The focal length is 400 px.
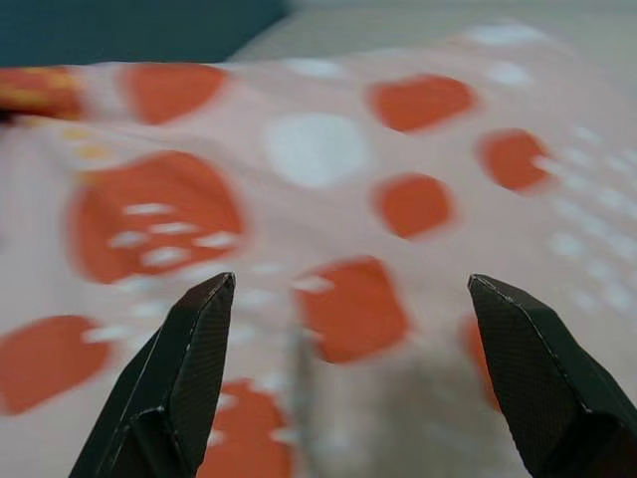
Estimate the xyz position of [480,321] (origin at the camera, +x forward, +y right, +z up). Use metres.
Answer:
(0.111, 0.044, -0.024)

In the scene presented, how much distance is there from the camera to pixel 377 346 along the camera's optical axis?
171 millimetres

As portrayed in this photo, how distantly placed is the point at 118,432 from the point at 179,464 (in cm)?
1.6

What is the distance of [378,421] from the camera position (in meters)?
0.159

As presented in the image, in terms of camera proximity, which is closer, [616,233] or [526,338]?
[526,338]

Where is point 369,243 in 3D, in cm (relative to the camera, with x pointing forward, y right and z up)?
(18.8, 2.4, -0.5)

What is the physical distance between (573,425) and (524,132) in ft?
0.606

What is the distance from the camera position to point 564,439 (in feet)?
0.232

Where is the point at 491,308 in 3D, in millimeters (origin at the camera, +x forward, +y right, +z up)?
(101, 43, -19)

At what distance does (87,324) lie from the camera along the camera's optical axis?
0.540 feet

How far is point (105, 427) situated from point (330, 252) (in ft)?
0.430

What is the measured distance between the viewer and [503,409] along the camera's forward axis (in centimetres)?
9.4

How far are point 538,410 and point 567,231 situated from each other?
0.146 m

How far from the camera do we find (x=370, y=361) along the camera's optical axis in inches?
6.64

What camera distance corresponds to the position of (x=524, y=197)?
20.1cm

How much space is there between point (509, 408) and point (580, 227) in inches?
5.66

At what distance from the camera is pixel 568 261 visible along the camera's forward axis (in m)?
0.189

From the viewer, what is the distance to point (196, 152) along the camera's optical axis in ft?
0.647

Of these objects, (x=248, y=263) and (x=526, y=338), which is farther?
(x=248, y=263)

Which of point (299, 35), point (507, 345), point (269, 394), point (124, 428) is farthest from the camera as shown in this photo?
point (299, 35)

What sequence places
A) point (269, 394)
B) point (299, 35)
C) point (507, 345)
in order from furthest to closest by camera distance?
point (299, 35)
point (269, 394)
point (507, 345)

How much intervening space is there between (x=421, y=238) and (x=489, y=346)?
9.0 centimetres

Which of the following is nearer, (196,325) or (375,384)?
(196,325)
